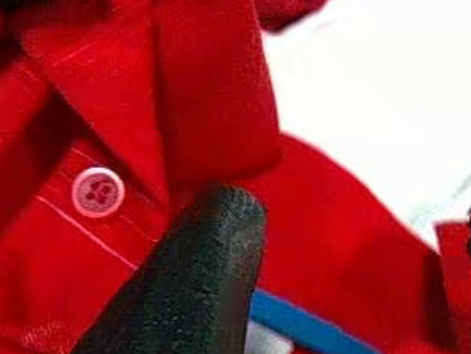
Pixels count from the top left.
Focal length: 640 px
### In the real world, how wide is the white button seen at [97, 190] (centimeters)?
Roughly 1.1 cm

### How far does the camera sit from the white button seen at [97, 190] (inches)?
Roughly 5.7 in

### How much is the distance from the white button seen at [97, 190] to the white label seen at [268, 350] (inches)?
Roughly 2.1 in

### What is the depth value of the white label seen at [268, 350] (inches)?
Roughly 5.3 in

